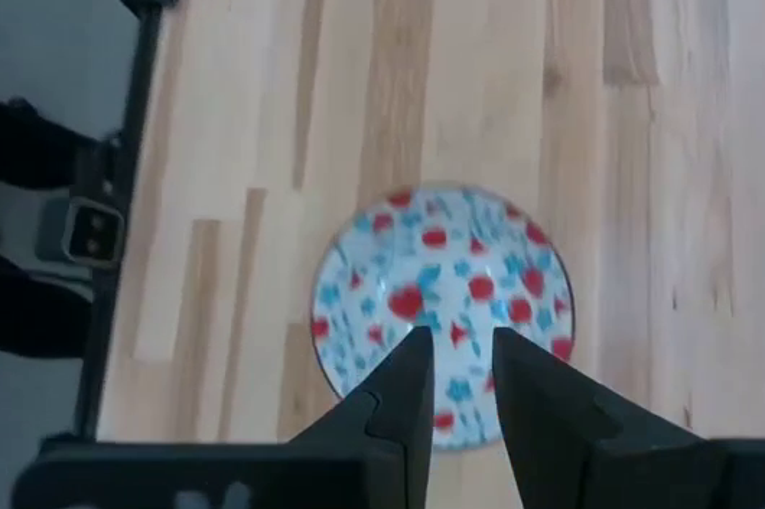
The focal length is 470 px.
Q: how far from the top bowl @ 445,312 are the gripper tips right now
In meters, please. Answer in JSON.
A: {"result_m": 0.150}
